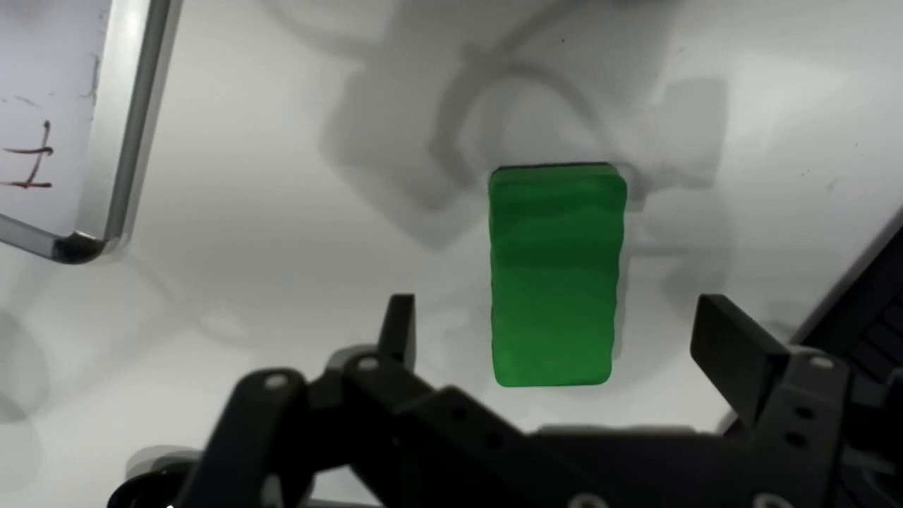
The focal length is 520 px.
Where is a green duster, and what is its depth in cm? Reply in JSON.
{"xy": [554, 275], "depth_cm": 22.1}
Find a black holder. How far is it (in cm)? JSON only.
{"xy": [878, 311], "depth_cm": 22.5}
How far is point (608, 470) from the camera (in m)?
0.09
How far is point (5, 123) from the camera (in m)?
0.21
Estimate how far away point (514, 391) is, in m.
0.27
